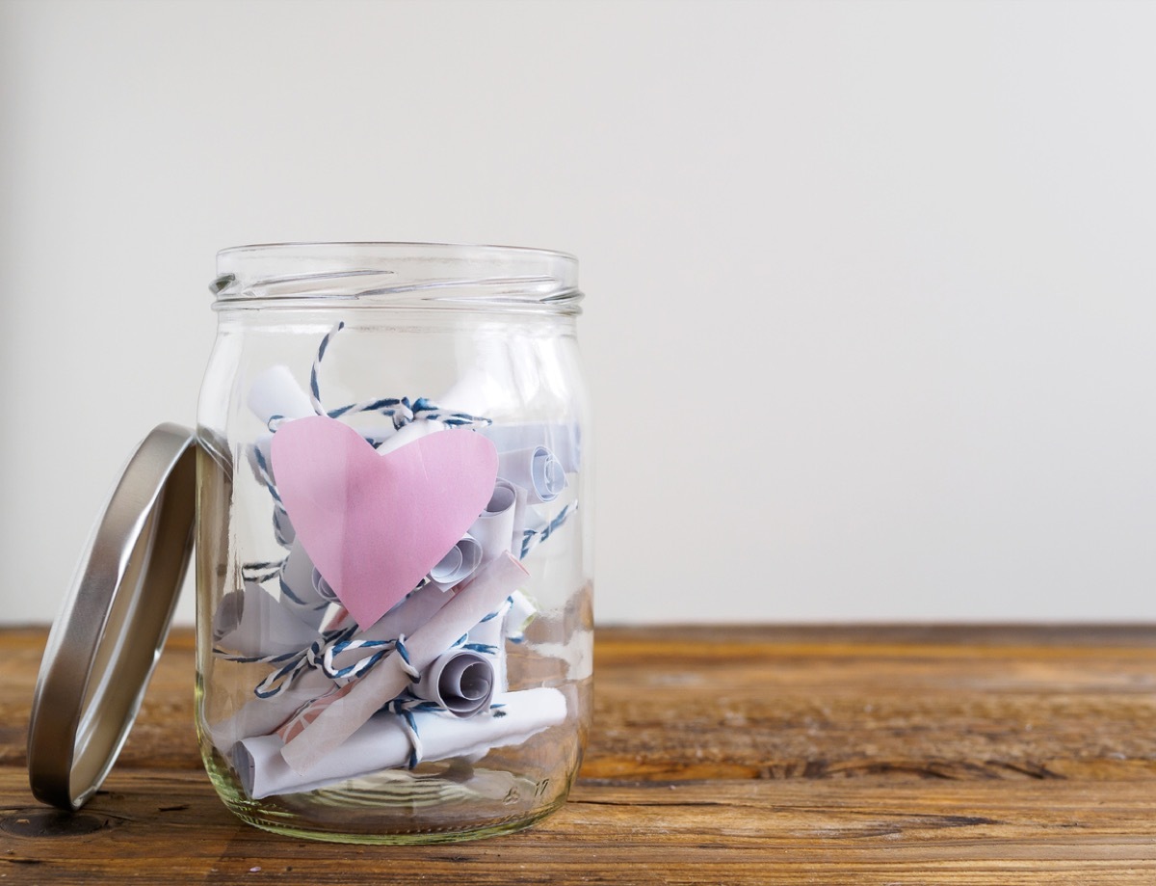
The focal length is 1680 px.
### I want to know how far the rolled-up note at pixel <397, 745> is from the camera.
approx. 35.3 cm

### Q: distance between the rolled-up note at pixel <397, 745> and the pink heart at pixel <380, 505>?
approx. 5.0 cm

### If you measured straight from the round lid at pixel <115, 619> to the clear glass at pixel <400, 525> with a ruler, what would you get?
approx. 8.5 cm

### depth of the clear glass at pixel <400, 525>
approx. 35.1 cm

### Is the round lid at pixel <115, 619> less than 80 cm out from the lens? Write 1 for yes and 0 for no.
1

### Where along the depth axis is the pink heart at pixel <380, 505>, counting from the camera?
approx. 35.3 cm

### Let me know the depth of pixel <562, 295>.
approx. 38.6 cm

